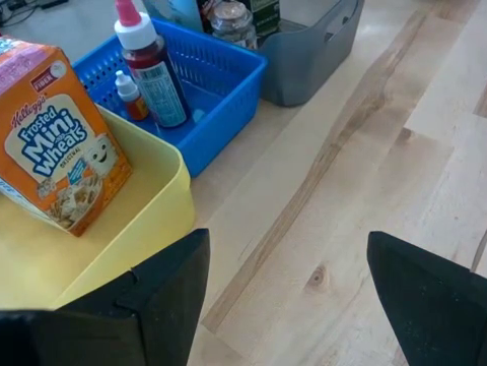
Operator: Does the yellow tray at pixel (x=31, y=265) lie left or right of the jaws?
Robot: left
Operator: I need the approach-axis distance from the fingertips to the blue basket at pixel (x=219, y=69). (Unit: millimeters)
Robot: 223 mm
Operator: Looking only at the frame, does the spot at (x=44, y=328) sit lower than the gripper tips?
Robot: yes
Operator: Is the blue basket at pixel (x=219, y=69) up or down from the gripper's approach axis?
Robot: up
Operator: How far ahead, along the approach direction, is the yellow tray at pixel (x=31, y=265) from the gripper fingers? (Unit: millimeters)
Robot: 115 mm
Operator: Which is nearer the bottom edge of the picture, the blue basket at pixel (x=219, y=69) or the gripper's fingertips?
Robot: the gripper's fingertips
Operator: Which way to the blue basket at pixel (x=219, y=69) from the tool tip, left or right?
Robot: left
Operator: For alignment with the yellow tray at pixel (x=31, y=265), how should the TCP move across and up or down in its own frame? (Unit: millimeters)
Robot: 184 mm to the left; 86 mm down
